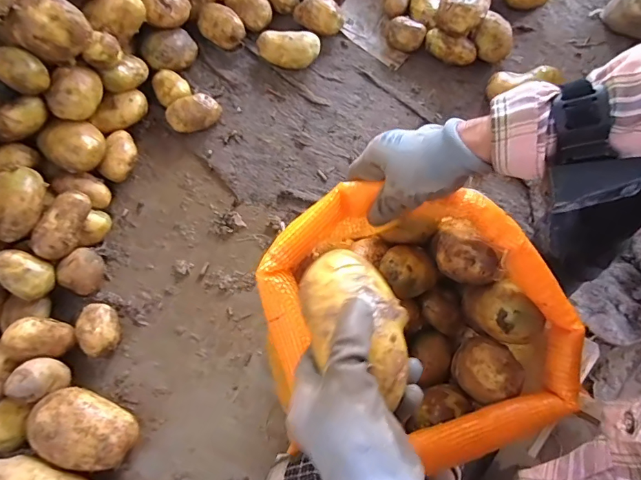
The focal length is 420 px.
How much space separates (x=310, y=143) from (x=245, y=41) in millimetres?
232

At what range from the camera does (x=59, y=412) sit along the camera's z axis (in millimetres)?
524

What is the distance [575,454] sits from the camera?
353 millimetres

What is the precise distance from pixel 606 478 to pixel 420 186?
284mm

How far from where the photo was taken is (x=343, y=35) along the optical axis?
0.782 meters

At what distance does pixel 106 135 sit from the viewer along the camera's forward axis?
68.3 cm

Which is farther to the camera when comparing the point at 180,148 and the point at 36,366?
the point at 180,148

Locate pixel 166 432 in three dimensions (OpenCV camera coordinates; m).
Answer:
(-0.204, 0.258, 0.577)

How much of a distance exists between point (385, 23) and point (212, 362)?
0.659 m

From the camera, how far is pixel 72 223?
0.606m

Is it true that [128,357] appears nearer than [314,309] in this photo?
No

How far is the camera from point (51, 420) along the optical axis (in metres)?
0.519

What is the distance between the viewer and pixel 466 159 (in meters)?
0.336

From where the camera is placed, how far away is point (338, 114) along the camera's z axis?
726 mm

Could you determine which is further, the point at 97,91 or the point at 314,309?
the point at 97,91

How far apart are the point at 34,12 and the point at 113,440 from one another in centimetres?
53.4

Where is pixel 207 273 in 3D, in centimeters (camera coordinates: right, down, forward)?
(-17.0, 5.1, 65.0)

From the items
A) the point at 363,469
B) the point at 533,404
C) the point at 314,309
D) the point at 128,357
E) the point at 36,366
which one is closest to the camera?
the point at 363,469

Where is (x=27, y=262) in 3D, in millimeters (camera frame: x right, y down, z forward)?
(-387, 30, 585)

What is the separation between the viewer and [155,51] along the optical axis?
71.6 cm

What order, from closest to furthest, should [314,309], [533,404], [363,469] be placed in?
[363,469] → [314,309] → [533,404]

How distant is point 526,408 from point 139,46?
0.749 metres

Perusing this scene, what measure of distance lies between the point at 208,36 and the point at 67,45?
259 millimetres
